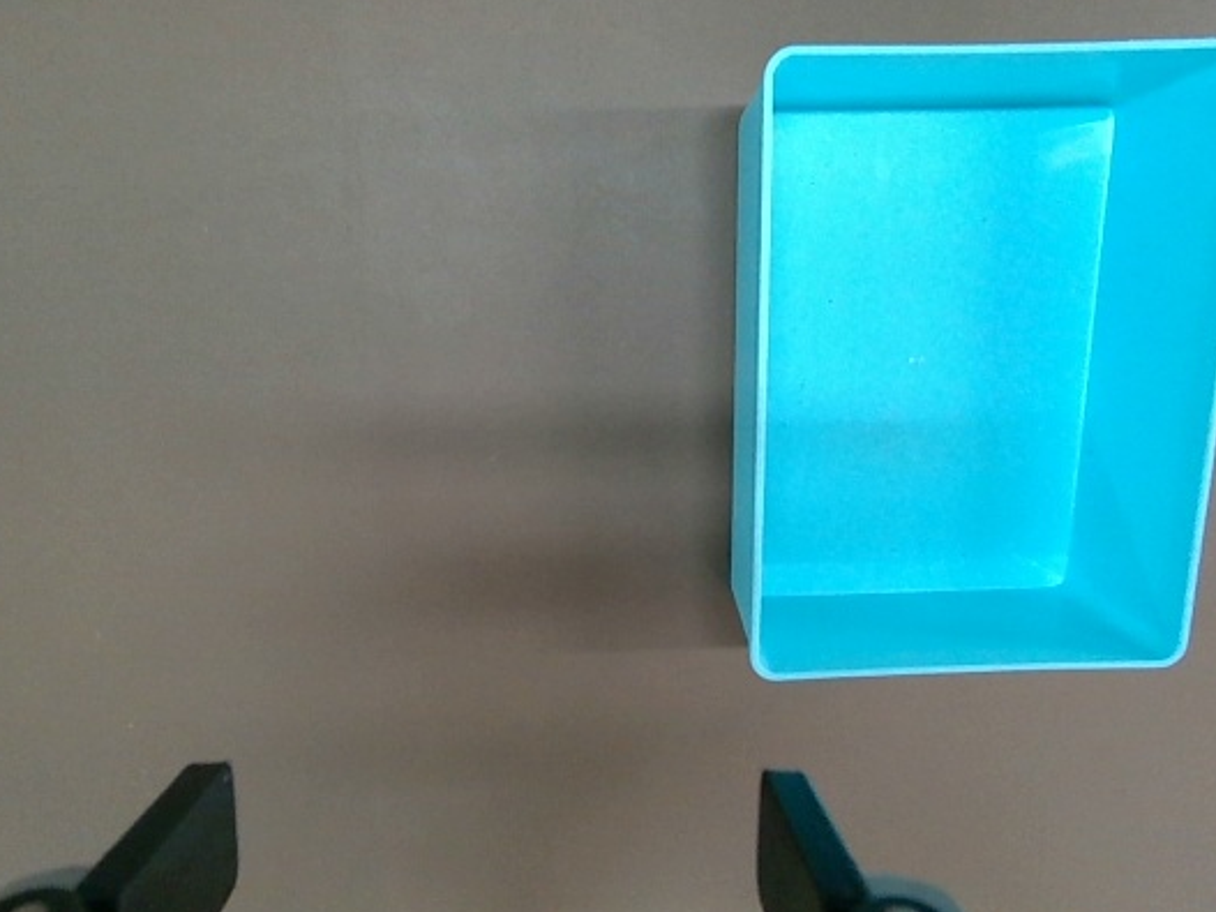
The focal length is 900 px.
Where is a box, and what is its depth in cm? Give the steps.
Location: (1147, 375)
Edge pixels: (994, 671), (1003, 48)
Apparent size = √((1003 − 994)² + (671 − 48)²) = 623 px
Actual size ≈ 31.7 cm
Depth = focal length × actual size ÷ apparent size = 900 × 31.7 ÷ 623 = 45.8 cm
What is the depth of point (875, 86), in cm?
46.7
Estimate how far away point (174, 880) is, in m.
0.126
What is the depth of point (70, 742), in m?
0.590
